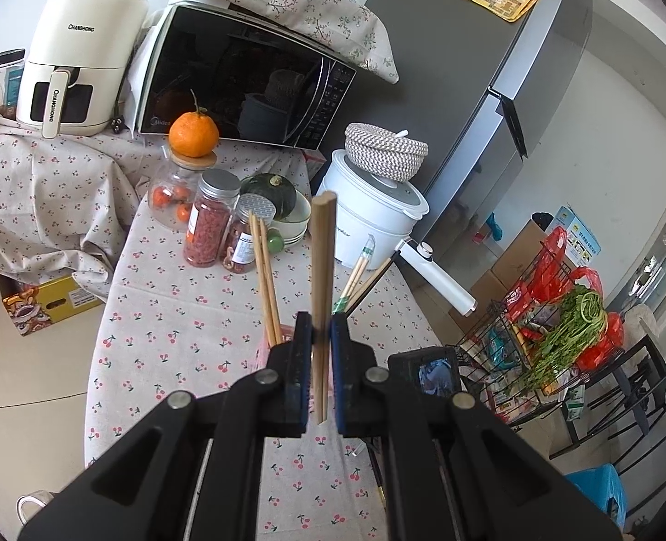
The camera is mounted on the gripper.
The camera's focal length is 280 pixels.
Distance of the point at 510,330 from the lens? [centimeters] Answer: 54.9 centimeters.
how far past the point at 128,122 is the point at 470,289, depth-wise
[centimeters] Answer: 80.3 centimeters.
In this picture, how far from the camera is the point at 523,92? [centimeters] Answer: 48.6 centimeters.
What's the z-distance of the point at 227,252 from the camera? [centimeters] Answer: 42.2 centimeters.
